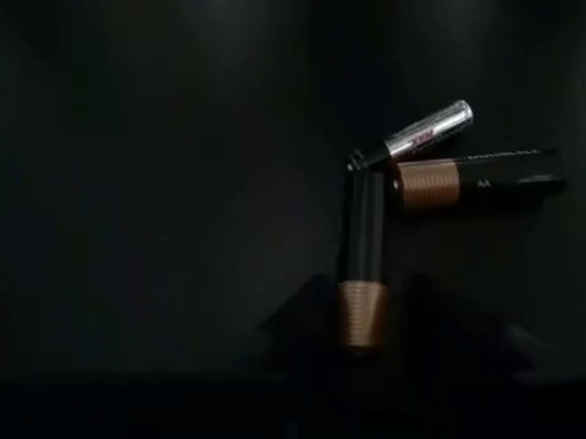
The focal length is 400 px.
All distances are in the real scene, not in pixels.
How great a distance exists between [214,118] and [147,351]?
7.2 centimetres

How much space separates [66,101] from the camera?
14.0cm

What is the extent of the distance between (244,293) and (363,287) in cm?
3.2

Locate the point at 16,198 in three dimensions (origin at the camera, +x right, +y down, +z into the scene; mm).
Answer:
(-82, -6, 126)

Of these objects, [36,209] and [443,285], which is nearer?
[443,285]

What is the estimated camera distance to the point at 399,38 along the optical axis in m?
0.137

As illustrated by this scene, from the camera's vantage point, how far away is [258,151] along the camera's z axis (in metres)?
0.124

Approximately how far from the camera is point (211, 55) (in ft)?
0.465

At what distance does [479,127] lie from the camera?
120 millimetres

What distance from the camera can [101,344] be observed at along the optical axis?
0.347 feet

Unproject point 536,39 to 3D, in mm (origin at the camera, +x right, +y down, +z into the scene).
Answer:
(85, -63, 131)

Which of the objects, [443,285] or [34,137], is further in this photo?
[34,137]

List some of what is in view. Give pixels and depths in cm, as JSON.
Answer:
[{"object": "thin silver battery", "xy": [420, 132], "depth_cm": 11.5}]

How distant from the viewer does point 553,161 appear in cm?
10.8

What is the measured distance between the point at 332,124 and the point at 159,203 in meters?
0.057

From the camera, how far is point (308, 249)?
0.361 ft

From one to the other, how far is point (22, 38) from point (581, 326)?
0.672ft
